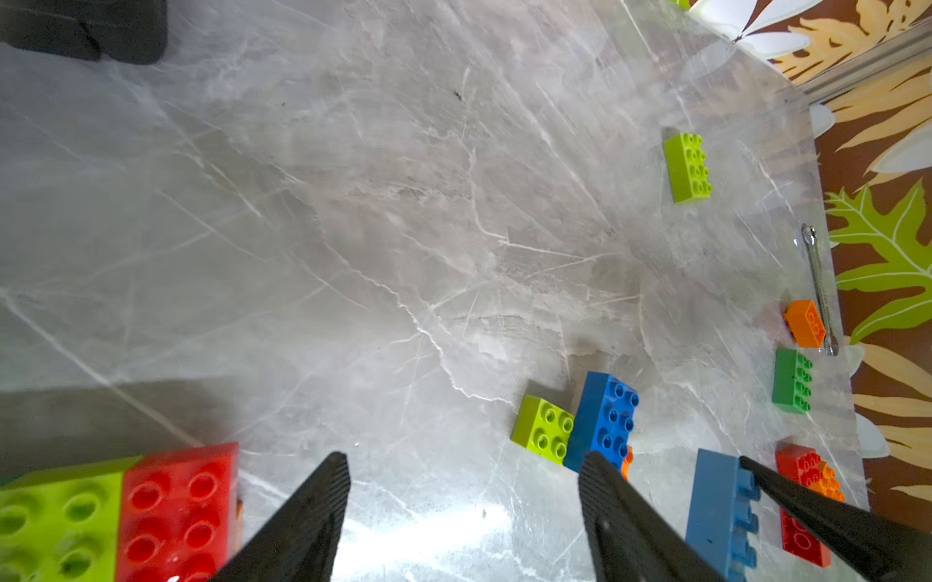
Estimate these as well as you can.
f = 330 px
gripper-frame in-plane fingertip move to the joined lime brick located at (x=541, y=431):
right by 0.052 metres; down by 0.090 metres
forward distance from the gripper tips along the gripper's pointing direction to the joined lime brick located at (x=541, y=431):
0.091 metres
